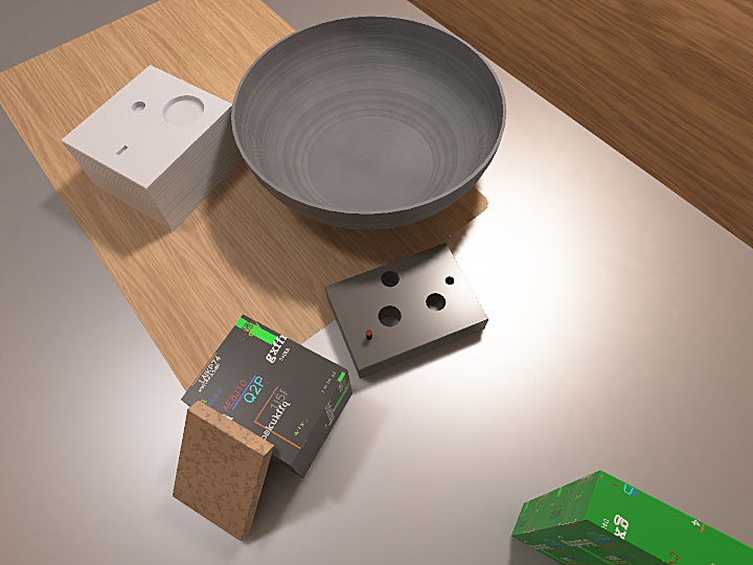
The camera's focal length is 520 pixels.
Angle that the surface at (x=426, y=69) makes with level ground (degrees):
56
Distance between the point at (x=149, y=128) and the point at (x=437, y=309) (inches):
11.9
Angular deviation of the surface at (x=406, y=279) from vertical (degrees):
90
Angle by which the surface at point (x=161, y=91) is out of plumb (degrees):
90
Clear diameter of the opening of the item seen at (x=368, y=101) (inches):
9.2
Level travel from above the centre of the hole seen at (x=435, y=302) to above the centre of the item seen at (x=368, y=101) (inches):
6.9
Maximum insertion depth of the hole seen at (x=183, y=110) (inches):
0.2
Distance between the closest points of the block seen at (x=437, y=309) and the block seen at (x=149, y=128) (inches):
6.4
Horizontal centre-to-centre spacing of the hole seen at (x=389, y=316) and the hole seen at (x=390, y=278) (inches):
1.4
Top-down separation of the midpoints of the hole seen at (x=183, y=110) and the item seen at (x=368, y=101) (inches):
6.7
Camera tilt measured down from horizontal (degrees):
62
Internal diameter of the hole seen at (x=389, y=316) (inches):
0.7
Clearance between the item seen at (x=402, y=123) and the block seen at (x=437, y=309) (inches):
1.0
